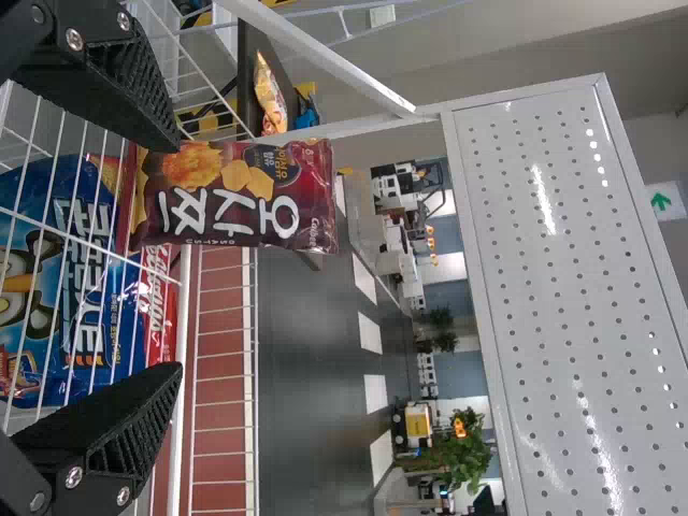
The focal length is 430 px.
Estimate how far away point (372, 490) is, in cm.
519.8
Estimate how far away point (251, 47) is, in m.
1.411
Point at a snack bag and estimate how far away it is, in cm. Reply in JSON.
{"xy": [232, 192], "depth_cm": 47.2}
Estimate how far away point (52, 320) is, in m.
0.427
